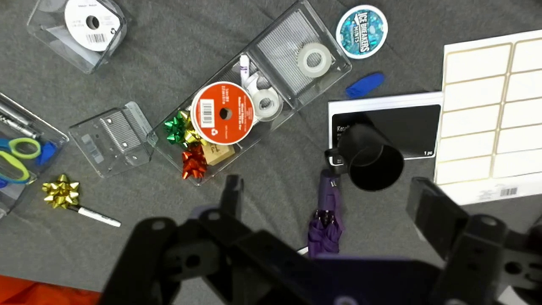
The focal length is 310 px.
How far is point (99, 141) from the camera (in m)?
0.550
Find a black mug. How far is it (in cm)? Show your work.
Pixel: (373, 160)
Edge pixels: (350, 177), (386, 138)
Size in the image = sqrt((386 - 350)^2 + (177 - 138)^2) = 53 px
Physical size ≈ 8.2 cm
Distance from the camera = focal length * physical size / size in the image = 310 * 8.2 / 53 = 48.0 cm
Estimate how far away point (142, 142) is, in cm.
57.9
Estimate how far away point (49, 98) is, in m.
0.548
